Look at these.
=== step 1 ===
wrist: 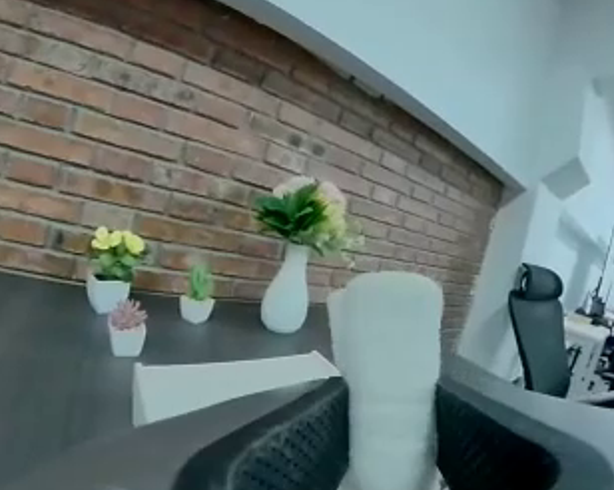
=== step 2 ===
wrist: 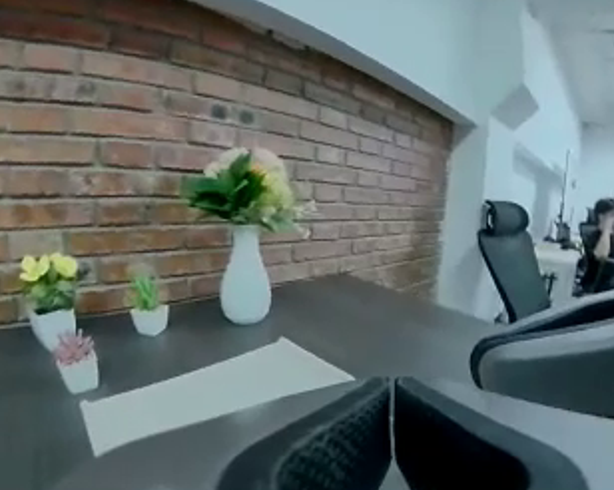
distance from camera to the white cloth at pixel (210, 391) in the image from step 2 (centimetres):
29.7
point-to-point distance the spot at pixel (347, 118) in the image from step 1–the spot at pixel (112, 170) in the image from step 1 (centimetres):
61.5
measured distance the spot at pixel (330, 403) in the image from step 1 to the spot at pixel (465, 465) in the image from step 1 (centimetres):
4.4
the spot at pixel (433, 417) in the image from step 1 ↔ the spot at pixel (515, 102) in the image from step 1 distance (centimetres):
143.9
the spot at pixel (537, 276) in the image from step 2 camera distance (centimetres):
116.7
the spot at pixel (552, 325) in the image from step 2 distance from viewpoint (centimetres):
10.7
